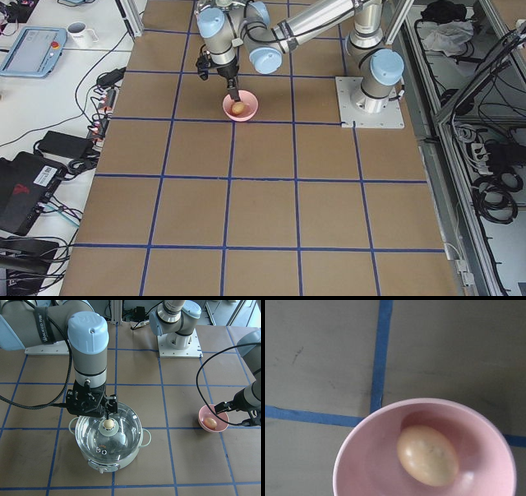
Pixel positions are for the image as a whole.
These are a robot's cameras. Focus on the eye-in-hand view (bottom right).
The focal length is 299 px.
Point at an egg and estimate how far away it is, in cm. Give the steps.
Location: (428, 454)
Endpoints: (398, 440), (457, 470)
Apparent span = √((457 − 398)² + (470 − 440)²) = 66 px
Actual span ≈ 5.6 cm
Depth = focal length × actual span ÷ apparent span = 299 × 5.6 ÷ 66 = 25.4 cm
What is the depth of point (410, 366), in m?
0.25
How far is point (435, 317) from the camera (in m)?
0.24
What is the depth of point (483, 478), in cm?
24.2
